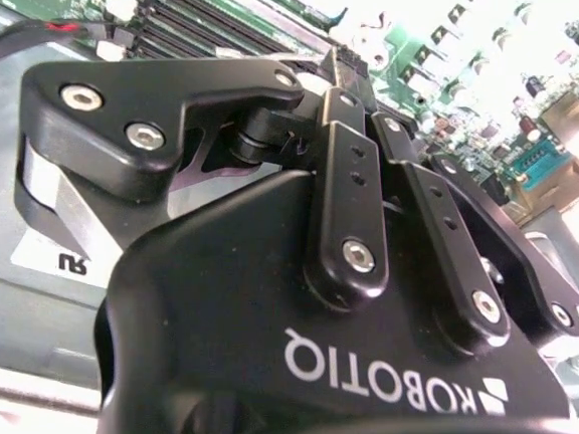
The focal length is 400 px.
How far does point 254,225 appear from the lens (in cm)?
6.9

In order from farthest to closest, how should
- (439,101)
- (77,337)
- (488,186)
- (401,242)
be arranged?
1. (488,186)
2. (439,101)
3. (77,337)
4. (401,242)

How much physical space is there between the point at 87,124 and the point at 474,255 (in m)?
0.076

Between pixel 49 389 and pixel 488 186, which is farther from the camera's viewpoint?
pixel 488 186

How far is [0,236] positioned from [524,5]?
0.695 ft

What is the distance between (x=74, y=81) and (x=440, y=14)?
6.13 inches

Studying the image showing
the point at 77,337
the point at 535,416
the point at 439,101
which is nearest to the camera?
the point at 535,416

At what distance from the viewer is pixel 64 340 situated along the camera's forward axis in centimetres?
10.6

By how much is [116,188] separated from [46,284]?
2.44 inches

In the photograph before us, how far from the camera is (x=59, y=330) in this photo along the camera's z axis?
10.8cm

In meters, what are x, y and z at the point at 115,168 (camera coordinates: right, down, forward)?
(-0.029, -0.008, 0.068)

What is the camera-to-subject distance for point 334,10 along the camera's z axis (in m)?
0.164

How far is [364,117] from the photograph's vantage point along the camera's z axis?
4.40 inches

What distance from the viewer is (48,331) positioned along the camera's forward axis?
106mm

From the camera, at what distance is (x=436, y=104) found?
20.0cm

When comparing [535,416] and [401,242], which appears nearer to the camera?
[535,416]

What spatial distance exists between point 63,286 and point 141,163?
0.069m

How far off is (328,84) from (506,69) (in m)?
0.113

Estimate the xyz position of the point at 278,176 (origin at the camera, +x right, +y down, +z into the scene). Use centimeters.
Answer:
(-0.2, -0.9, 8.4)

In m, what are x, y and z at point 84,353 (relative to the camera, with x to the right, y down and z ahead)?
(-0.055, 0.036, 0.106)

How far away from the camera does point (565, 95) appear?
0.629ft

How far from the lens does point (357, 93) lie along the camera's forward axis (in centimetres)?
12.4

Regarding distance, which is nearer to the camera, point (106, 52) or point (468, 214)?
point (468, 214)
